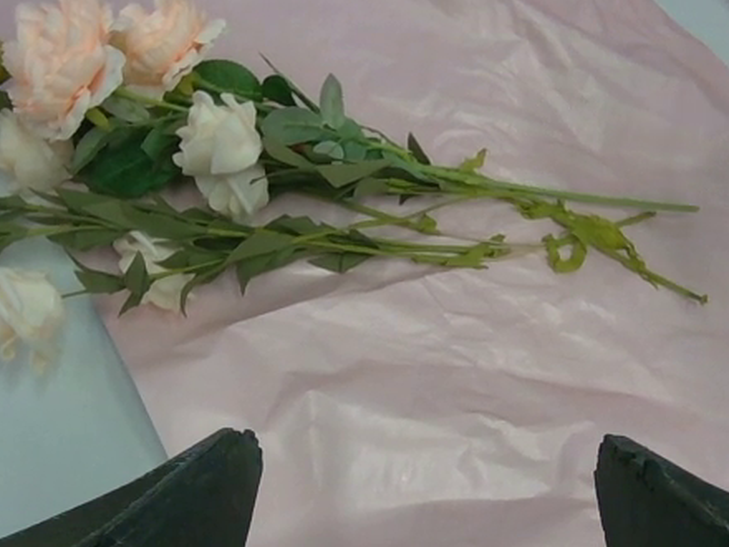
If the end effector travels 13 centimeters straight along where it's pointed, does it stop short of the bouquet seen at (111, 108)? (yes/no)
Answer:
yes
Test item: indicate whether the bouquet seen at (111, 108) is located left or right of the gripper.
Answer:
left
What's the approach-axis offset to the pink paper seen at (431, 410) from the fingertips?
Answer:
139 millimeters
